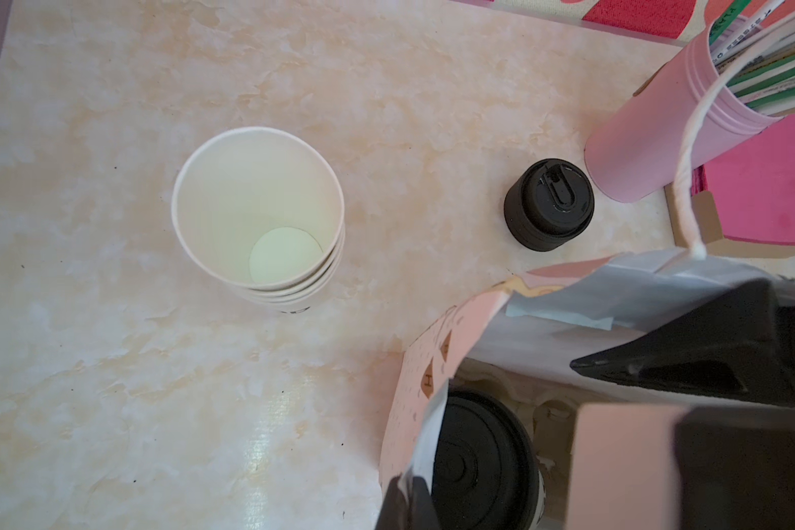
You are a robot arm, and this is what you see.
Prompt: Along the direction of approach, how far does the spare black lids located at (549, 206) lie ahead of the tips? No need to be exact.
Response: 0.30 metres

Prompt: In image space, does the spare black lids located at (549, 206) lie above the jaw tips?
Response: Yes

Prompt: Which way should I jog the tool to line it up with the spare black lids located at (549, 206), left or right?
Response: Right

